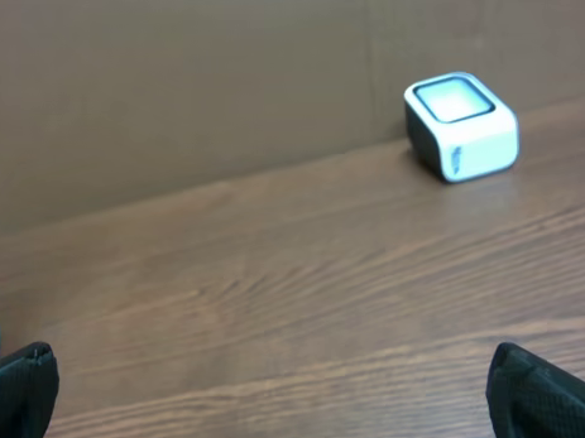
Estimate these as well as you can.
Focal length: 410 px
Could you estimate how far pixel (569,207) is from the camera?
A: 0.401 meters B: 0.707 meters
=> A: 0.401 meters
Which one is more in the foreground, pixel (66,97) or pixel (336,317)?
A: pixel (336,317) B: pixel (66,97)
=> A: pixel (336,317)
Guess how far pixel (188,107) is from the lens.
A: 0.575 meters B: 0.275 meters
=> A: 0.575 meters
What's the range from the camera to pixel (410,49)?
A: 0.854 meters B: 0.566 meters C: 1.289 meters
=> B: 0.566 meters
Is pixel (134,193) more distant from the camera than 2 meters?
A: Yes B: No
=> B: No
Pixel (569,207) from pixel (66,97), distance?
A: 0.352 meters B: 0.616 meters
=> B: 0.616 meters
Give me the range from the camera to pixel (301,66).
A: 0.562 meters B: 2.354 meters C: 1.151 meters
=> A: 0.562 meters
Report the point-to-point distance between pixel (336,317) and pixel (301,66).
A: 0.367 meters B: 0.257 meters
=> A: 0.367 meters
